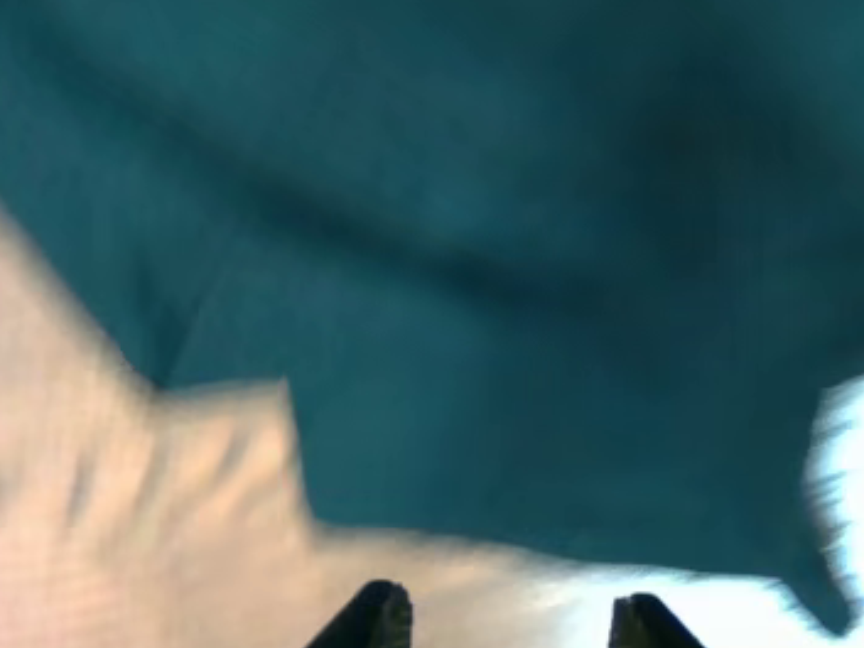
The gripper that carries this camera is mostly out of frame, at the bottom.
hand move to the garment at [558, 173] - 1 centimetre right; 3 centimetres up; 11 centimetres forward
